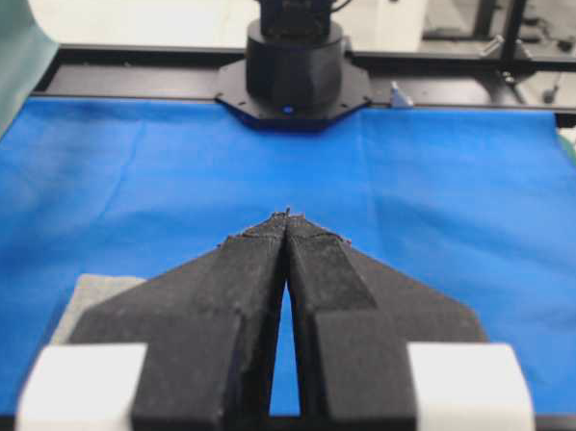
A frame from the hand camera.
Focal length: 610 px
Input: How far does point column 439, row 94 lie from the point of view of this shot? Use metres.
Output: 0.821 m
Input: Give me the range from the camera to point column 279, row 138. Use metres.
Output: 0.715 m
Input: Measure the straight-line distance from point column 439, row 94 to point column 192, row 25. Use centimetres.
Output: 244.3 cm
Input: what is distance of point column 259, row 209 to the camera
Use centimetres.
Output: 60.3 cm
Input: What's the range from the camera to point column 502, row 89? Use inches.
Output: 33.0 in
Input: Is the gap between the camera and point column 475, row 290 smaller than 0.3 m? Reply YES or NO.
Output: NO
